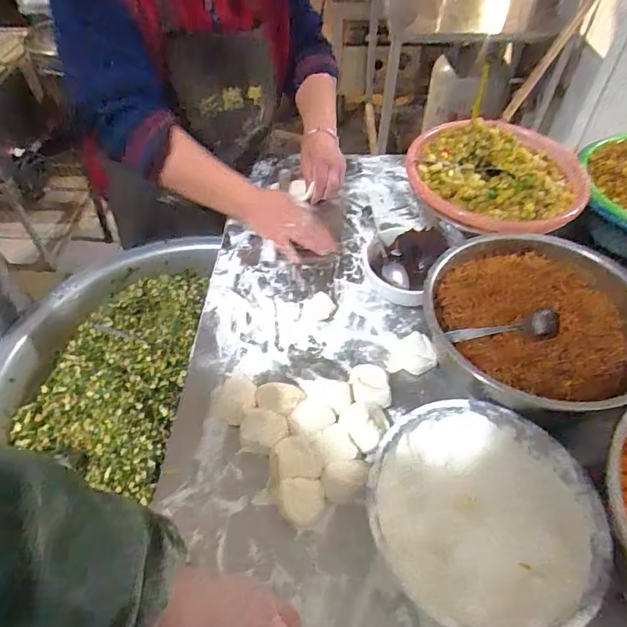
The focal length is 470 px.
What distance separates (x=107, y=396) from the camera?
847 mm

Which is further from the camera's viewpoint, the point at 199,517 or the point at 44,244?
the point at 44,244

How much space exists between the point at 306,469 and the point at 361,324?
0.803 ft

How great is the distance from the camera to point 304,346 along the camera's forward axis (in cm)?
65.9

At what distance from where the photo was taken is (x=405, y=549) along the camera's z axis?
43.9cm

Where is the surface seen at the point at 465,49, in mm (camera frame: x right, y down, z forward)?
(565, -983, 1745)

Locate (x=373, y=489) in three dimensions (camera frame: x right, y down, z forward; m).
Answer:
(0.059, 0.173, 0.463)

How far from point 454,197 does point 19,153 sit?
1.571m

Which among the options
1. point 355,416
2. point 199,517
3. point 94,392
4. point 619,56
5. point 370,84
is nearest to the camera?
point 199,517

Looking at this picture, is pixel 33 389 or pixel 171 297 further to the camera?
pixel 171 297

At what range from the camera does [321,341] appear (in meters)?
0.666

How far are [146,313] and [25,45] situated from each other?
1.295 metres

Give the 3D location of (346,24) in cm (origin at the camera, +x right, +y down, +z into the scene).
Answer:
(16.1, -140.3, 228.1)

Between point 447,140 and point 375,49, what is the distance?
192.4cm

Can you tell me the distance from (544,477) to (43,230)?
2.318 meters

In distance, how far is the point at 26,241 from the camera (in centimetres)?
210.3

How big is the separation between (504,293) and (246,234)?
0.428 m

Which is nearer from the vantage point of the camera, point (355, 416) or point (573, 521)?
point (573, 521)

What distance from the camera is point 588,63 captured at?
70.43 inches

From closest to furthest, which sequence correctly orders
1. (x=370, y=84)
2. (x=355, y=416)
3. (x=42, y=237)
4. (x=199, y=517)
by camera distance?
(x=199, y=517), (x=355, y=416), (x=42, y=237), (x=370, y=84)

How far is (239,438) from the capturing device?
56.0 cm

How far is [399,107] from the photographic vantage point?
2.515 meters

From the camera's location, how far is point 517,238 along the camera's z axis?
63.7cm
